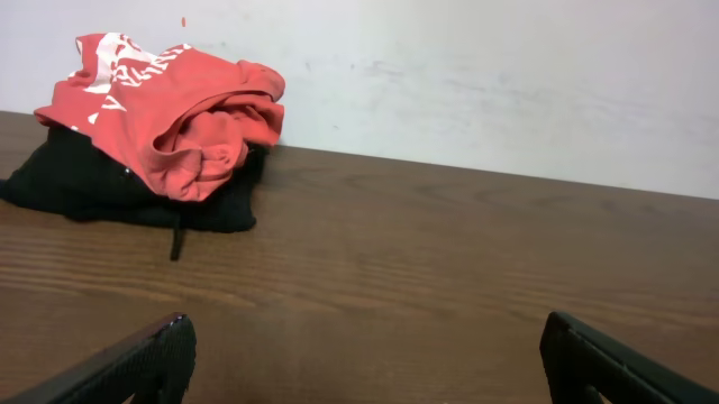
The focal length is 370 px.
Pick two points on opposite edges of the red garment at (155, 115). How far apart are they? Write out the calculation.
Physical span: about 22.3 cm
Opposite edges: (55, 89), (269, 145)
Span in the image = sqrt((269 - 55)^2 + (145 - 89)^2) = 221 px
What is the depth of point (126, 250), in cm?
34.3
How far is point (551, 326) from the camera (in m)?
0.091
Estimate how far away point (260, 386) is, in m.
0.254
